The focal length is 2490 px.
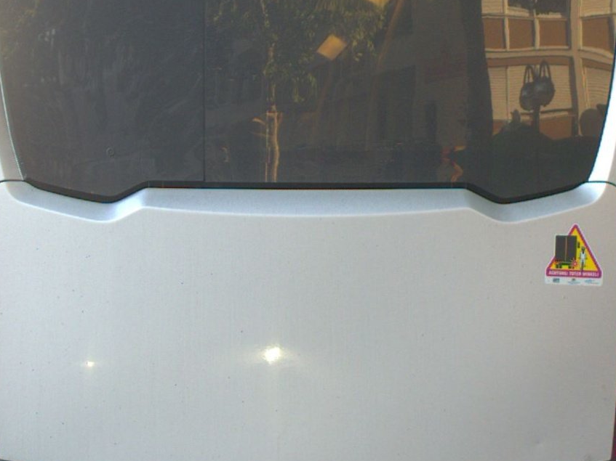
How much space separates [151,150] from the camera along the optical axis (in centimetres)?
819

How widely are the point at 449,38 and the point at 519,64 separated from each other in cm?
25

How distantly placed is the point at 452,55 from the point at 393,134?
32cm

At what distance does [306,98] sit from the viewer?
8.19 m

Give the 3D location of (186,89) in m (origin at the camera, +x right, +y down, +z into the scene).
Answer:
(-0.40, -0.46, 8.15)

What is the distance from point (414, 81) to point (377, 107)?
15cm

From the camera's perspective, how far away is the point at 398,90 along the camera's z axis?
27.0ft

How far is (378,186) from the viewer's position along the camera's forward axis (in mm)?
8216

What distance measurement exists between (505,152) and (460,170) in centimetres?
19

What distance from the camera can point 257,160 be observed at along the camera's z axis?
8.22 m

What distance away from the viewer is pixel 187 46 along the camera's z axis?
8.22 m

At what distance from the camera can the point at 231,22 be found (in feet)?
27.0

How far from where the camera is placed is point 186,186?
8.25 m

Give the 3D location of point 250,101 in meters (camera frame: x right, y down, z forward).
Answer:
(-0.19, -0.42, 8.20)

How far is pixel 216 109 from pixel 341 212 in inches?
20.9

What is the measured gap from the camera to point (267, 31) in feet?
27.0

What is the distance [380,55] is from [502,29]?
0.42 metres

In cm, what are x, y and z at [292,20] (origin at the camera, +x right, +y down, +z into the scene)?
(-5, -68, 819)
